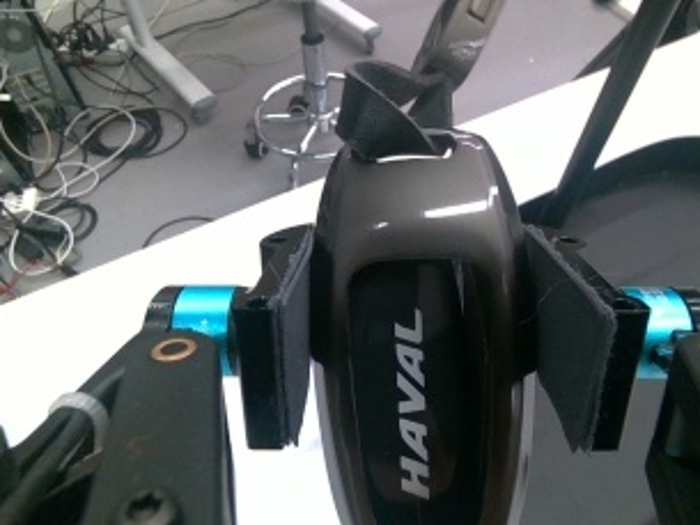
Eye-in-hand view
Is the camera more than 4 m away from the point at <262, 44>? No
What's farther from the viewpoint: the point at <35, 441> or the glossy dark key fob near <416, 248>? glossy dark key fob near <416, 248>
